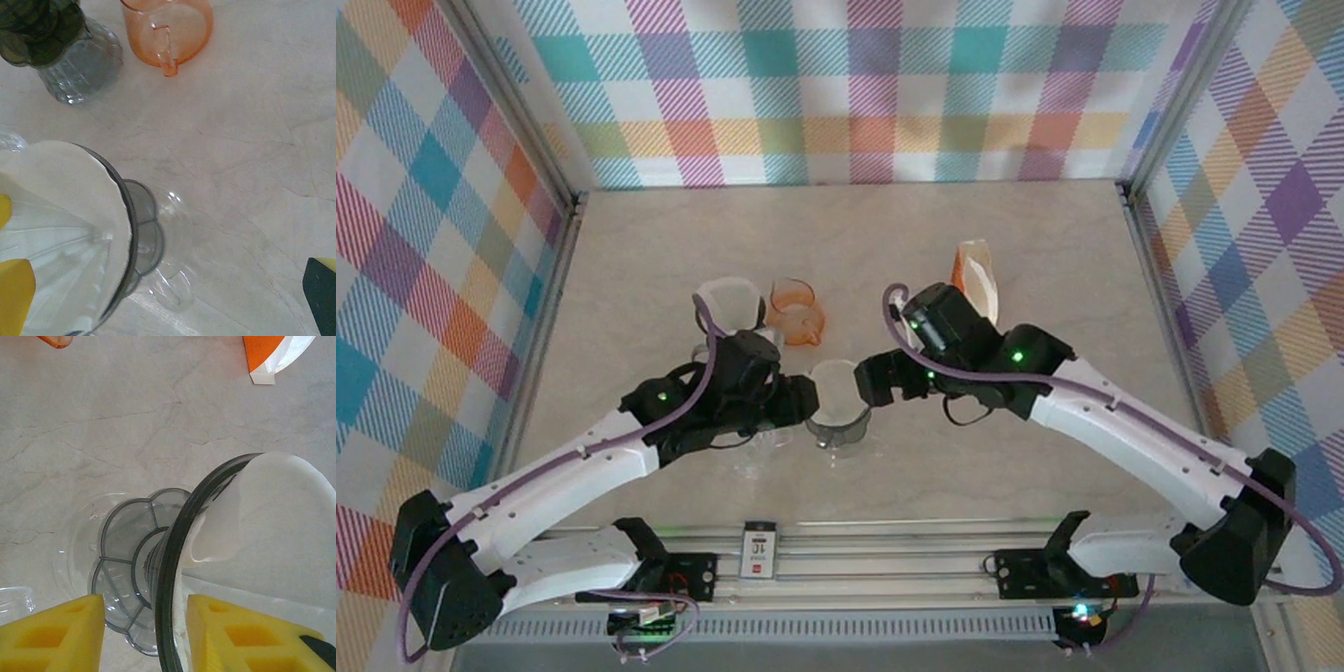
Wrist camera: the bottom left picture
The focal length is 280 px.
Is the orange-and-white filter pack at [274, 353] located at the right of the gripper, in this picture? Yep
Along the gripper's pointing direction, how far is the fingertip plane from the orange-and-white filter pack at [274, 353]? 315mm
